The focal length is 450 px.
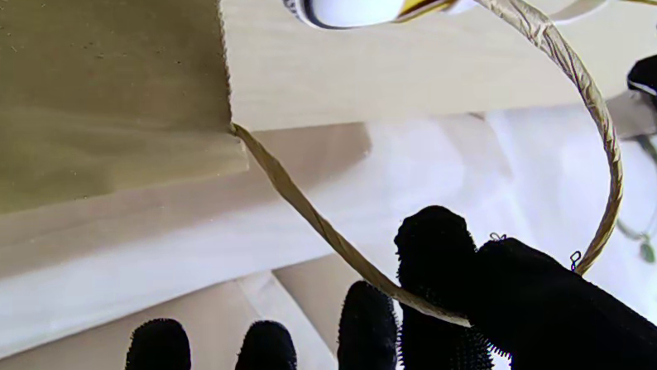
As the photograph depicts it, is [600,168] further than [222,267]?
Yes

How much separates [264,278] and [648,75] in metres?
0.349

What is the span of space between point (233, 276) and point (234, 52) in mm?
197

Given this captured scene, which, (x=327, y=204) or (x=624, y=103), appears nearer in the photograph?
(x=327, y=204)

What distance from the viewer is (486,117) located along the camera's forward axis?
70.0 centimetres

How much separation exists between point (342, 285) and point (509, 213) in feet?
0.998

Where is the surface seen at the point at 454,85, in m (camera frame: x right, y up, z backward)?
(0.151, 0.117, -0.539)

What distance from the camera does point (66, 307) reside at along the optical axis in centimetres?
35.5

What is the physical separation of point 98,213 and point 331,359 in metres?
0.244

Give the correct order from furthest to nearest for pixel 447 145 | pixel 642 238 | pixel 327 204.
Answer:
pixel 642 238, pixel 447 145, pixel 327 204

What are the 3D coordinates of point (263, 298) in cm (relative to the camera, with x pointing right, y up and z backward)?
(-6.1, -10.8, -42.6)

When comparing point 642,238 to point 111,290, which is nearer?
point 111,290

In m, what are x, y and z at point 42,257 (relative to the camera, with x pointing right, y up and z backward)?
(-0.220, -0.058, -0.367)

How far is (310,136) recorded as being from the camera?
0.523 meters

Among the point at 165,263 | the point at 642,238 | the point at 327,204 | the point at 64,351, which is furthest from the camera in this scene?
the point at 642,238

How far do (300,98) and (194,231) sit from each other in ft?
0.525

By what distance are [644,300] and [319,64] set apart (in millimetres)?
677

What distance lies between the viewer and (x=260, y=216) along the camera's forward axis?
45.7cm

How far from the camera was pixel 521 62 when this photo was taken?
531mm

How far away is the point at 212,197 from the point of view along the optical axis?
44.2 centimetres

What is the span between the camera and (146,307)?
0.378 metres

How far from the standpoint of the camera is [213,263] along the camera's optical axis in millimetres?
419

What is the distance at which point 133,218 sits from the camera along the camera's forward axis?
0.406 m
